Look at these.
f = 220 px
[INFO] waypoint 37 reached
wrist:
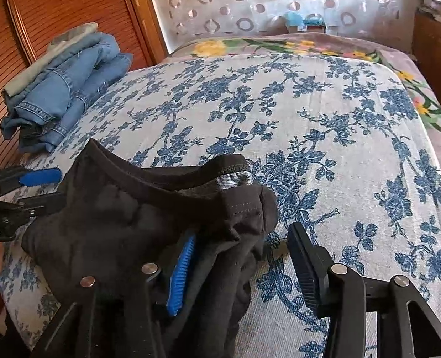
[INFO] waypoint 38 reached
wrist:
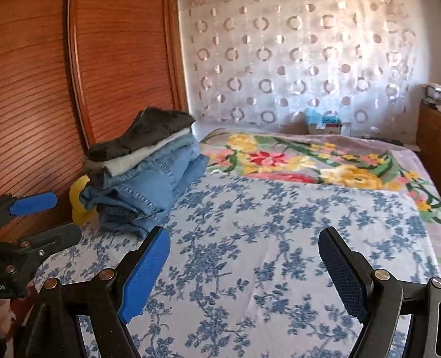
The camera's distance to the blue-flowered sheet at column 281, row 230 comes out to 328 millimeters.
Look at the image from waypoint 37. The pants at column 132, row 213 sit 147 millimeters from the camera.
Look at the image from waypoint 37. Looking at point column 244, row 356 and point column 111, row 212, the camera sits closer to point column 244, row 356.
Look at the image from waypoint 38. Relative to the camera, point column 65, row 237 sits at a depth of 143 millimeters.
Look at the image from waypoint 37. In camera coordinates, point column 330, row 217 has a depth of 124 millimeters.
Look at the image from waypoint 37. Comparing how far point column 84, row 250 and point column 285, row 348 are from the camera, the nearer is point column 285, row 348.
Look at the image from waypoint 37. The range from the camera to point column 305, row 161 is 154 millimeters.
